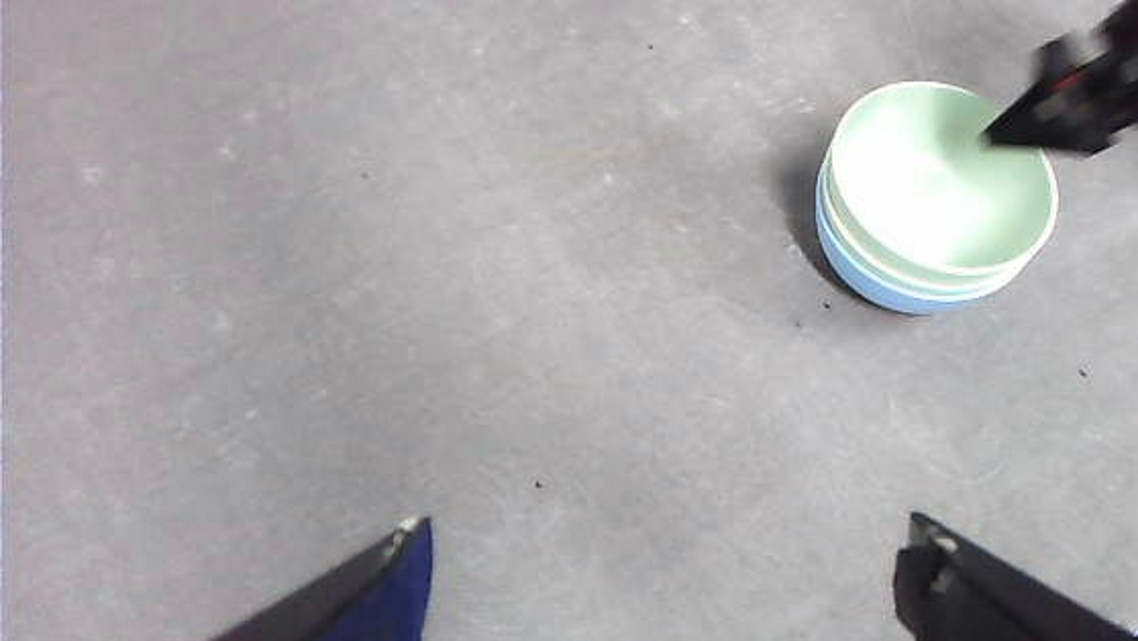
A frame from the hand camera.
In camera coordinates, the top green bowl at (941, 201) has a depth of 58.5 cm.
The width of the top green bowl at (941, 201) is 13.9 cm.
